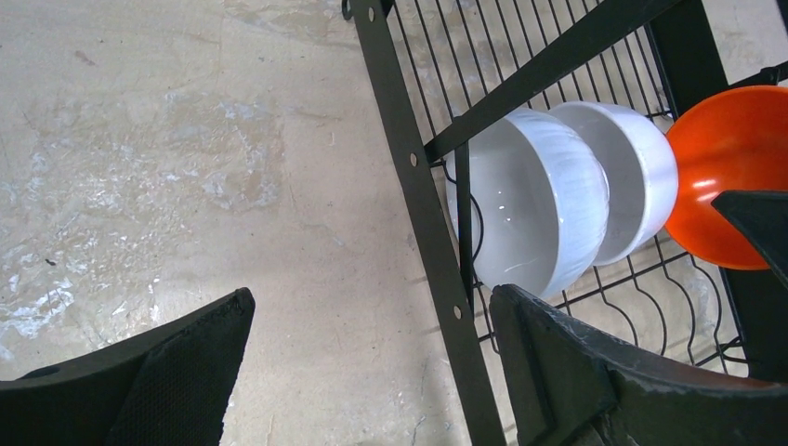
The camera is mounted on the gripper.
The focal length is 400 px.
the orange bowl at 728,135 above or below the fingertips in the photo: above
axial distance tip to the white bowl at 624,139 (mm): 106
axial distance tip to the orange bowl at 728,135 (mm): 135
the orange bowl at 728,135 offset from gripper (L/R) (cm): right by 22
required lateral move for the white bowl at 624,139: right
